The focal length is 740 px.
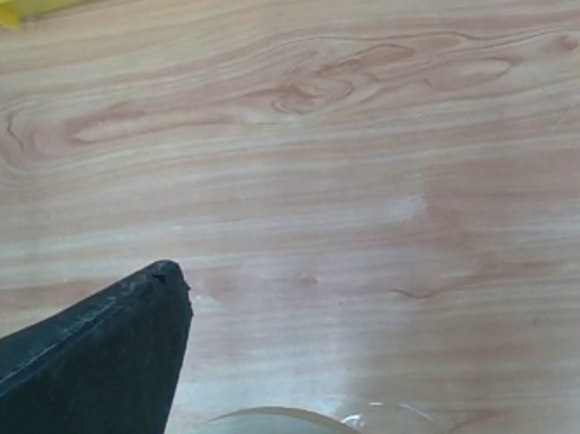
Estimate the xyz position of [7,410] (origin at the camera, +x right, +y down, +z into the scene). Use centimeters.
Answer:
(-3.1, 2.2, 9.0)

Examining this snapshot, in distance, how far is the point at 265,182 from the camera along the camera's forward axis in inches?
16.25

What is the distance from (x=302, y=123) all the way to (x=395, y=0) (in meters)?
0.08

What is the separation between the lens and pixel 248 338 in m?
0.41

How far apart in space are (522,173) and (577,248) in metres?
0.05

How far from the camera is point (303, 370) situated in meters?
0.40

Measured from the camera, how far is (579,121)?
355mm

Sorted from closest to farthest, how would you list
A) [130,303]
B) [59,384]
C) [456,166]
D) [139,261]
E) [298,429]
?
1. [59,384]
2. [130,303]
3. [298,429]
4. [456,166]
5. [139,261]

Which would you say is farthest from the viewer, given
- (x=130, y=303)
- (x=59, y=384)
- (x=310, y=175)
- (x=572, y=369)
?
(x=310, y=175)

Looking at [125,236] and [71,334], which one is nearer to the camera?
[71,334]

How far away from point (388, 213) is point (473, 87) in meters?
0.08

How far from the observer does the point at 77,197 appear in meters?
0.45

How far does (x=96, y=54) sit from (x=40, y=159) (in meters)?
0.07

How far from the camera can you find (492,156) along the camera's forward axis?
370mm

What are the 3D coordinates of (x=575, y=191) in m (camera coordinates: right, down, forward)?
(0.143, -0.013, 0.354)

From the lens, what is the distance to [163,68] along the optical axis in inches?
17.27

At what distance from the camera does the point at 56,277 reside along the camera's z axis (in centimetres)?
45.6

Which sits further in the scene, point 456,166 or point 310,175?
point 310,175

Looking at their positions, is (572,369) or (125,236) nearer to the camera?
(572,369)

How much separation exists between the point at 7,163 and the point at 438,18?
27.0 cm

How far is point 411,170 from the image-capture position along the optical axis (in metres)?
0.38

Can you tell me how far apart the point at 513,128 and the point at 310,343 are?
154 mm

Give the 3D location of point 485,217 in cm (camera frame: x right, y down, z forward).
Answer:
(10.0, 0.0, 36.9)
